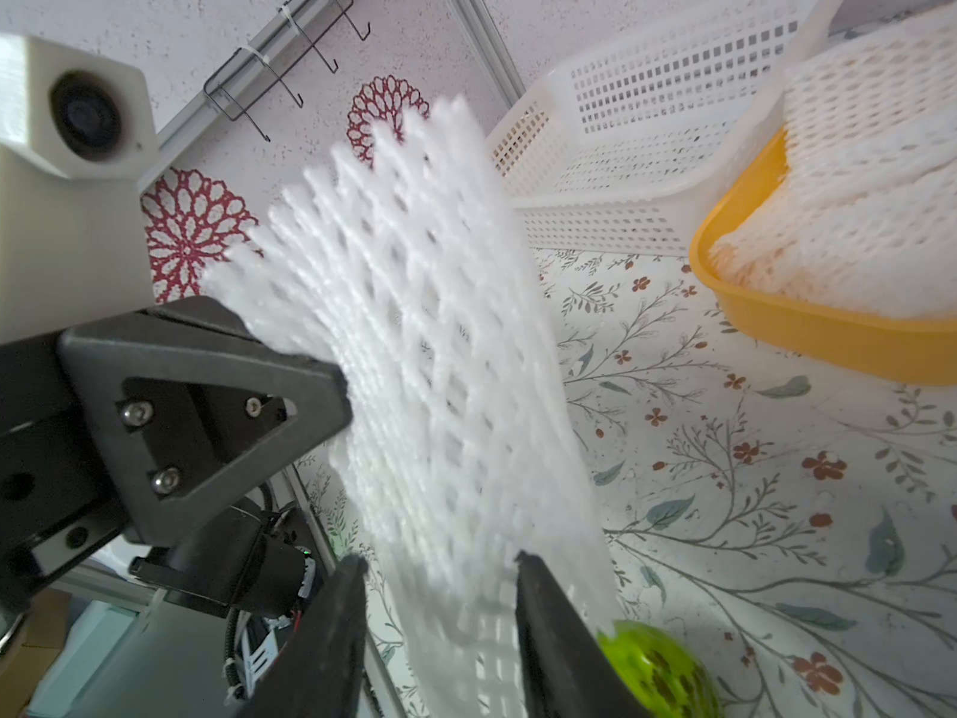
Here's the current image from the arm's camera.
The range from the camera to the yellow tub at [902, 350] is 0.199 m.
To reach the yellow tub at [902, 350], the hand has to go right.
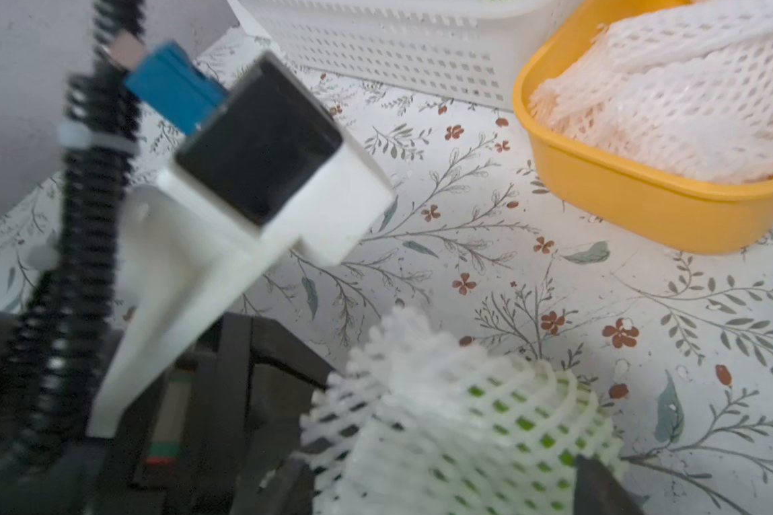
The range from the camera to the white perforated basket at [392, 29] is 0.334 m.
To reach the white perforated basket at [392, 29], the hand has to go left.
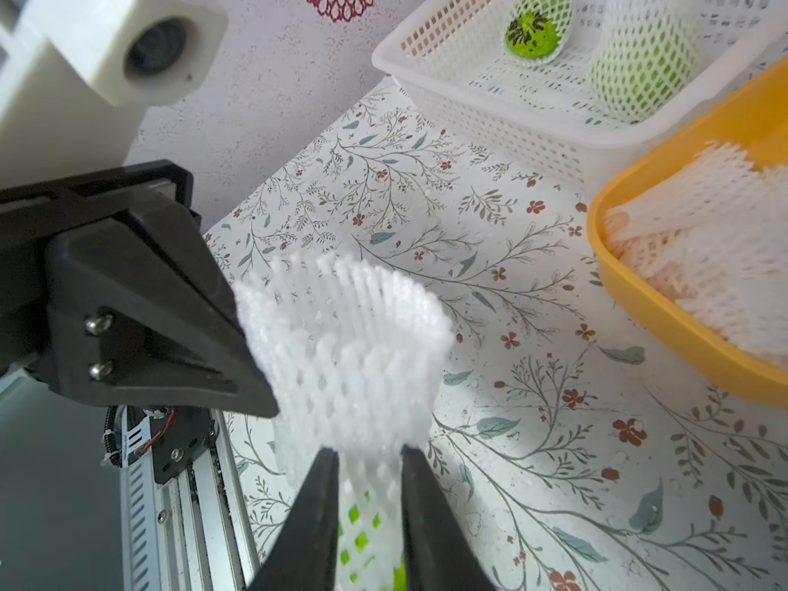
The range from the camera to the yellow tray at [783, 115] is 0.273 m.
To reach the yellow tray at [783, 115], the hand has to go right.
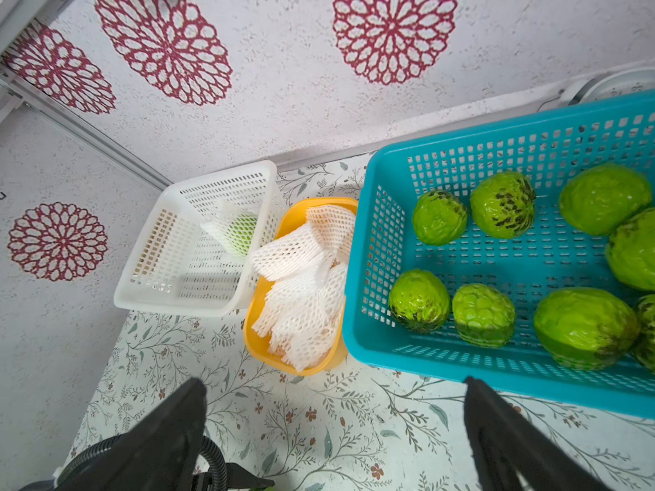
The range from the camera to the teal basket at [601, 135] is 0.294 m.
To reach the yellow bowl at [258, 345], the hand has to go left.
